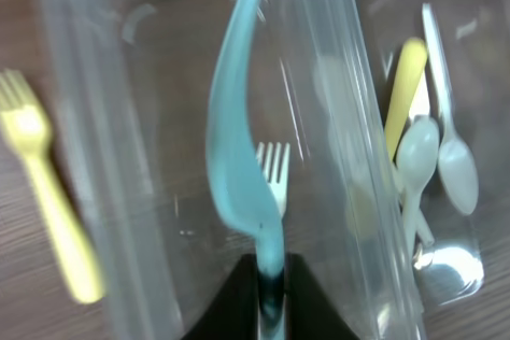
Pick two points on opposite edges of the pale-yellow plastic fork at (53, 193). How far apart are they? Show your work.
Real size ≈ 16.6 cm
Edges: (1, 72), (99, 298)
Apparent size = √((99 - 1)² + (298 - 72)²) = 246 px
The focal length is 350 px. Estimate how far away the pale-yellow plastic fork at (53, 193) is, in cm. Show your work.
Depth = focal length × real size / apparent size = 350 × 16.6 / 246 = 23.6 cm
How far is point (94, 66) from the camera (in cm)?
24.4
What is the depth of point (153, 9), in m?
0.25
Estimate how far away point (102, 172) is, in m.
0.24
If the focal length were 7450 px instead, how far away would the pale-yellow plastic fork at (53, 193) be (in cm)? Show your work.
Depth = focal length × real size / apparent size = 7450 × 16.6 / 246 = 502.7 cm
